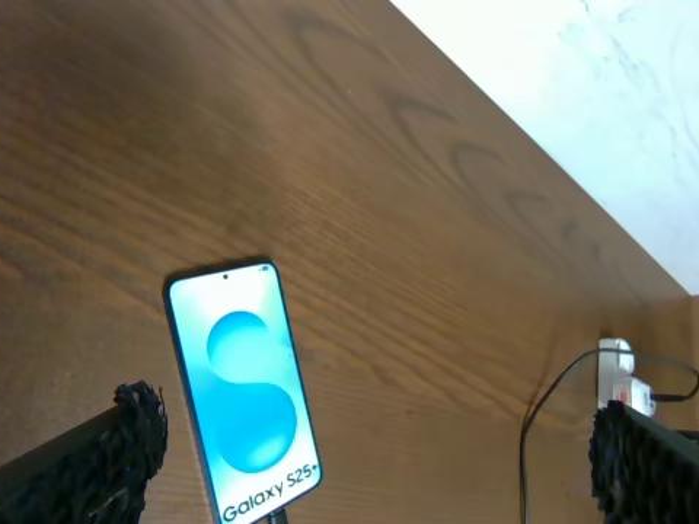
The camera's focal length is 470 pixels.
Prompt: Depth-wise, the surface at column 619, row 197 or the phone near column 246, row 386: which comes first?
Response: The phone near column 246, row 386

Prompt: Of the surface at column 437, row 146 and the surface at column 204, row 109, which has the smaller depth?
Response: The surface at column 204, row 109

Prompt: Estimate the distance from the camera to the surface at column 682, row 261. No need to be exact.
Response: 0.83 meters

